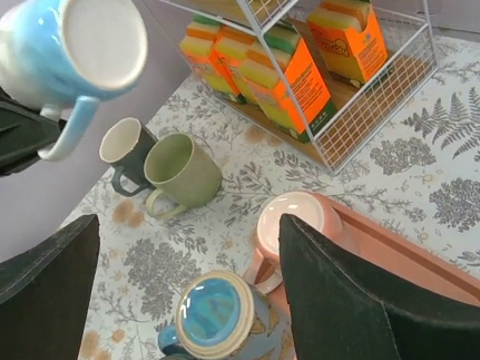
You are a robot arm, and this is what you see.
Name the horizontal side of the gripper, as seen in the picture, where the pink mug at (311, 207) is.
Right.
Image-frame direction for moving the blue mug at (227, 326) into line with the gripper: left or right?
Left.
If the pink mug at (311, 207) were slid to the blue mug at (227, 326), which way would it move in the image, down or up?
Down.
